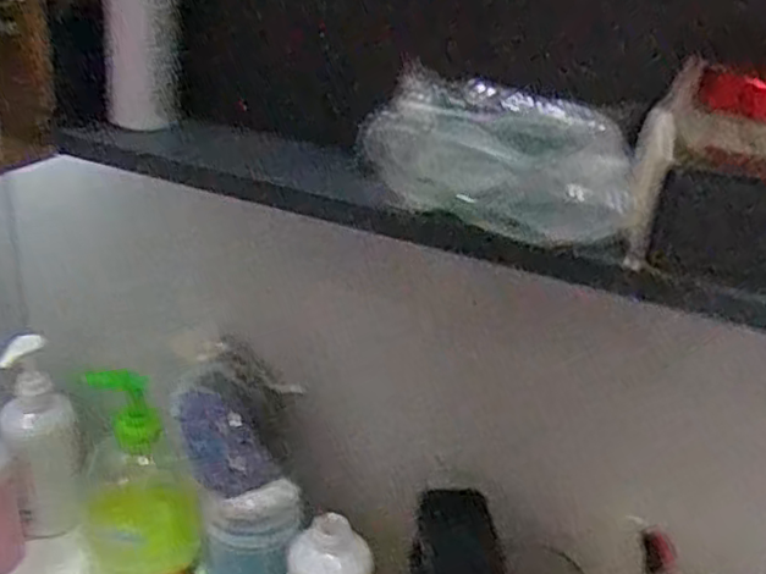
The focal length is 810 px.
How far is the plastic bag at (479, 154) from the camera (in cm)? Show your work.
Endpoints: (359, 128), (628, 196)
Physical size ≈ 12.9 cm
Size in the image = √((628 - 359)² + (196 - 128)²) = 277 px
Depth = focal length × physical size / size in the image = 810 × 12.9 / 277 = 37.7 cm
